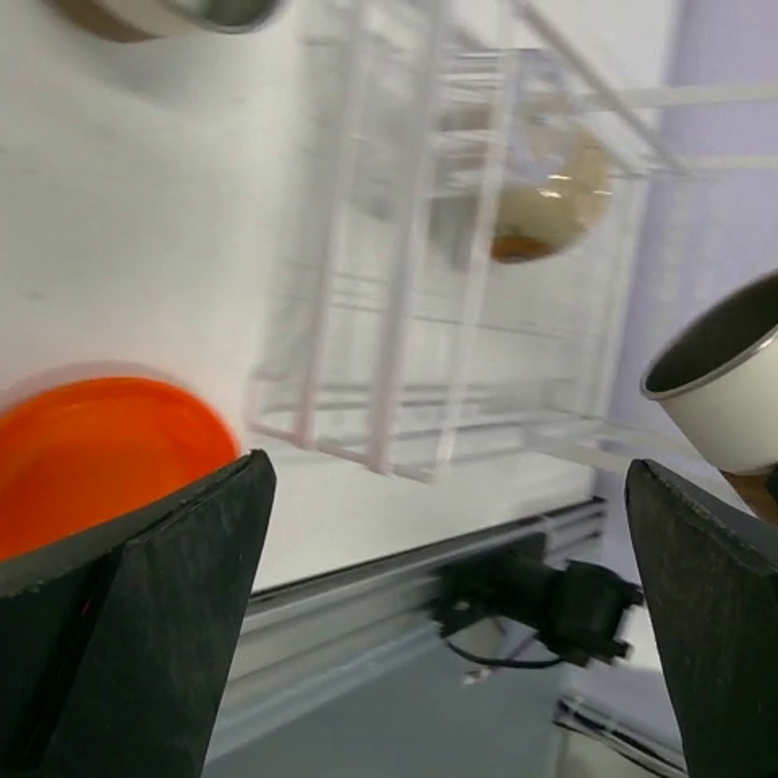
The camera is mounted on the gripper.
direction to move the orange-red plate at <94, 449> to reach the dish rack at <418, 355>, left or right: right
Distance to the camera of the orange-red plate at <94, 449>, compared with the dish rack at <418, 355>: closer.
